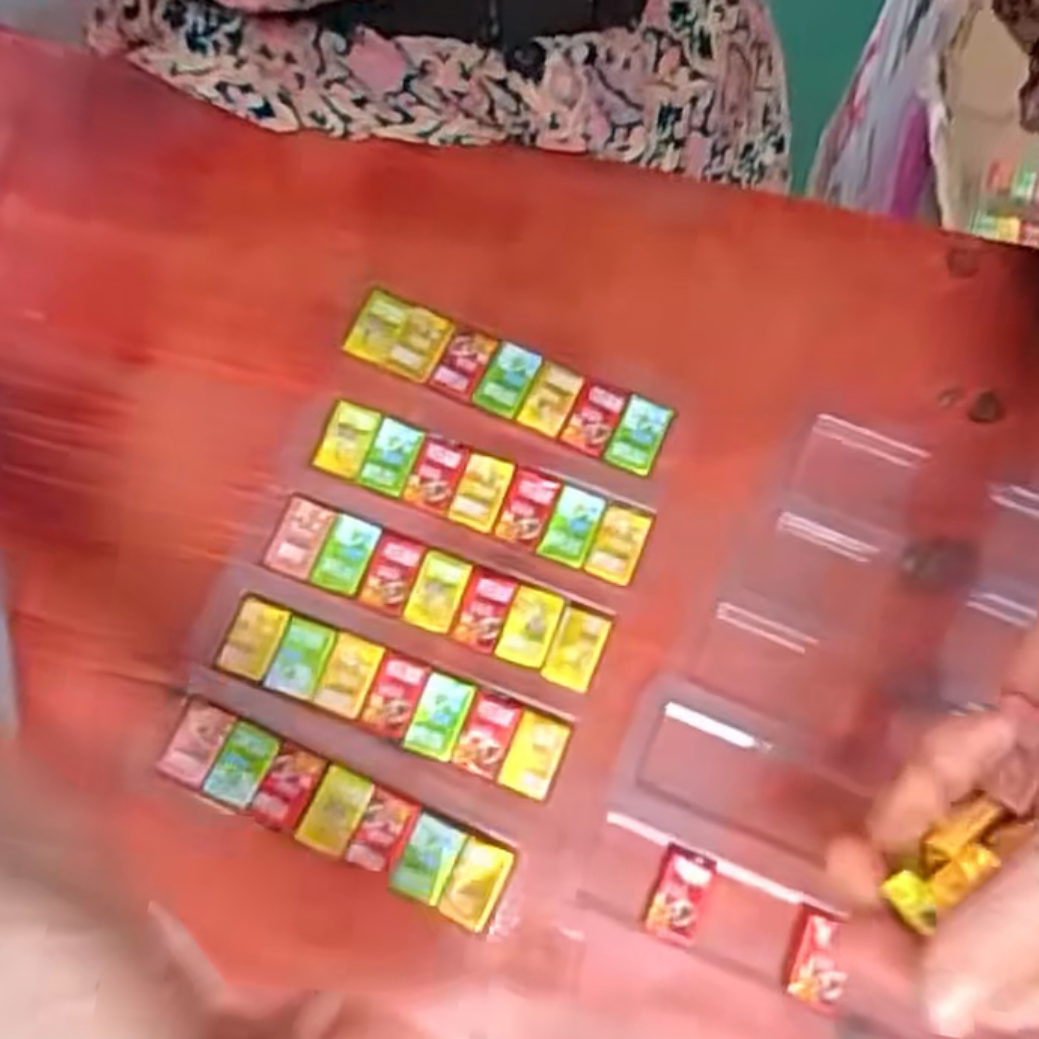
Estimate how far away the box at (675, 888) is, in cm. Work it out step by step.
Endpoints: (695, 851), (663, 940)
True size ≈ 3.0 cm
Size in the image = √((695 − 663)² + (940 − 851)²) = 95 px
Focal length ≈ 1000 px
Depth = focal length × true size ÷ size in the image = 1000 × 3.0 ÷ 95 = 31.6 cm
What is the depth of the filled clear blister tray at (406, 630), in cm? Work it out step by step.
Endpoints: (656, 404), (441, 845)
True size ≈ 16.8 cm
Size in the image = √((656 − 441)² + (845 − 404)²) = 491 px
Depth = focal length × true size ÷ size in the image = 1000 × 16.8 ÷ 491 = 34.2 cm
